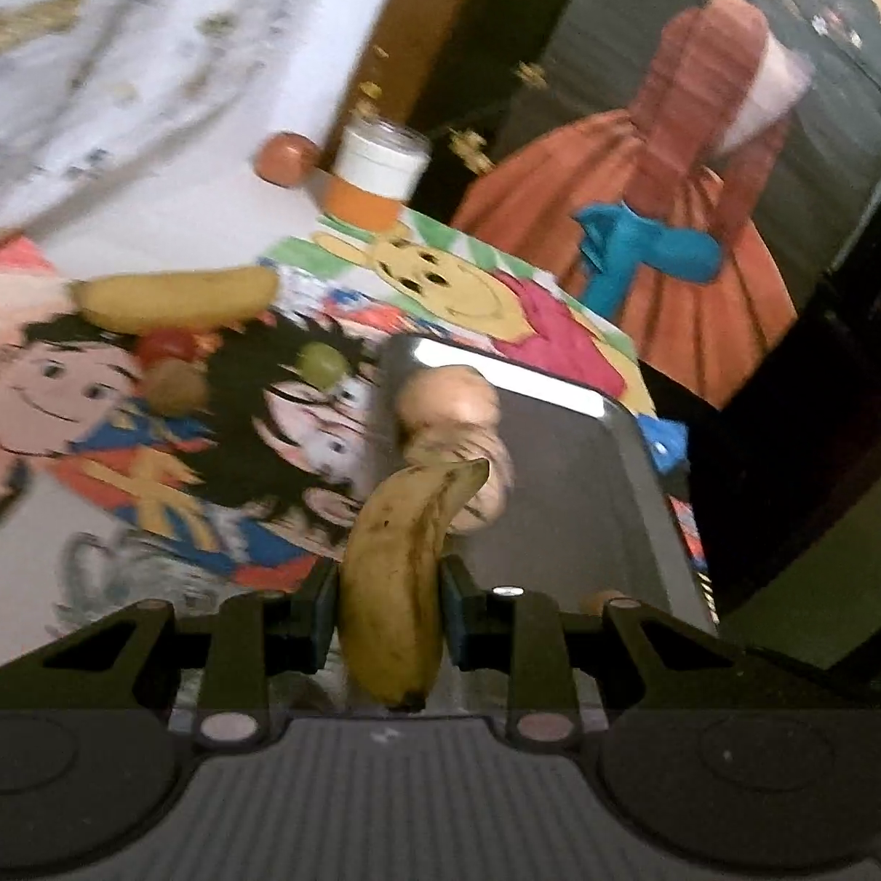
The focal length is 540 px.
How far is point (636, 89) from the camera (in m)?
0.594
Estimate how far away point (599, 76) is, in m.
0.598
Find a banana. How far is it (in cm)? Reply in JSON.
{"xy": [388, 580], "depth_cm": 12.7}
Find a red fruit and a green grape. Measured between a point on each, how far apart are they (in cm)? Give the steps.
Red fruit: at (161, 343), depth ≈ 24.3 cm
Green grape: at (323, 367), depth ≈ 29.3 cm
Offset across the image ≈ 7.4 cm
Depth offset = 29.3 - 24.3 = 5.0 cm
Total distance = sqrt(offset across the image^2 + depth offset^2) = sqrt(7.4^2 + 5.0^2) = 8.9 cm
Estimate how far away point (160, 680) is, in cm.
7.8
